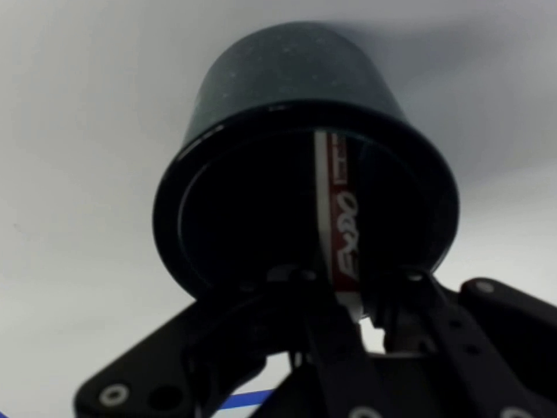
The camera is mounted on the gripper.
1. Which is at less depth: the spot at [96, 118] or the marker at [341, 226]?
The marker at [341, 226] is in front.
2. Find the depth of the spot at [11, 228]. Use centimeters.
26.0 centimeters from the camera.
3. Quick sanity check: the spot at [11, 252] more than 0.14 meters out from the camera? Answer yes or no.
yes
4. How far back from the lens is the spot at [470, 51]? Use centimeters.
It's roughly 20.3 centimeters from the lens.
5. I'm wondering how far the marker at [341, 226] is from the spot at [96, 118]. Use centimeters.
Straight line: 14.3 centimeters.
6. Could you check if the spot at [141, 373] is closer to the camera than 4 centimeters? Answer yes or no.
no
